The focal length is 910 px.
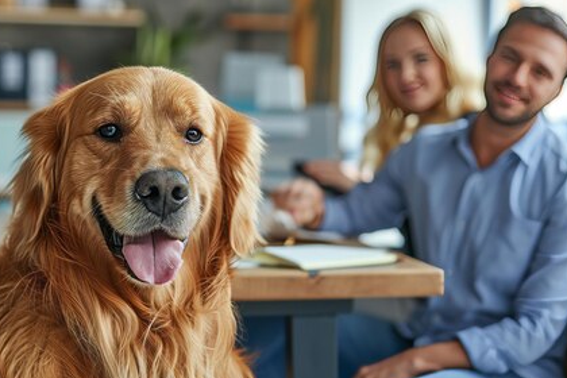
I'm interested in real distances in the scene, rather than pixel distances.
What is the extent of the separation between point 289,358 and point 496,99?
1.88 ft

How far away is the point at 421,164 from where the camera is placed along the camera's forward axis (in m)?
1.84

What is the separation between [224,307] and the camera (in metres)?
1.35

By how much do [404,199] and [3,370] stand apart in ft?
3.28

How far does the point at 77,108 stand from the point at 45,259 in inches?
8.6

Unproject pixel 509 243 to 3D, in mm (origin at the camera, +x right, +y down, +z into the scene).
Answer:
(416, 101, 1672)

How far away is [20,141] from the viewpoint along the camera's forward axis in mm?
1361

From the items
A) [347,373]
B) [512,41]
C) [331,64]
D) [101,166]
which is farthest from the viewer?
[331,64]

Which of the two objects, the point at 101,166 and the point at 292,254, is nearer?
the point at 101,166

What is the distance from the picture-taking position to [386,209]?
6.43 feet

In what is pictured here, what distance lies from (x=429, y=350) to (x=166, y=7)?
632cm

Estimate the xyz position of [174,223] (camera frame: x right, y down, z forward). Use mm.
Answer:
(-149, 47, 1255)

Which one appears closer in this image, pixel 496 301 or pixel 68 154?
pixel 68 154

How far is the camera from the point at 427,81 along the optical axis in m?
1.82

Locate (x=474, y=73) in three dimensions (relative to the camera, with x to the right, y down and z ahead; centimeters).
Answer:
(44, -27, 210)

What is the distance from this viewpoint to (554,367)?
5.53 ft

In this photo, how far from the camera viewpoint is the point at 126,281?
1291 mm

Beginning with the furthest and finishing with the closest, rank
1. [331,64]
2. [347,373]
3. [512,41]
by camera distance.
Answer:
[331,64]
[347,373]
[512,41]

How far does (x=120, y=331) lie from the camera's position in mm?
1273

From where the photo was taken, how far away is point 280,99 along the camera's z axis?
532cm

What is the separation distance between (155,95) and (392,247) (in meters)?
1.06

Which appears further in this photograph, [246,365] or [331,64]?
[331,64]

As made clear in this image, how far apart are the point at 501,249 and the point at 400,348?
344 millimetres
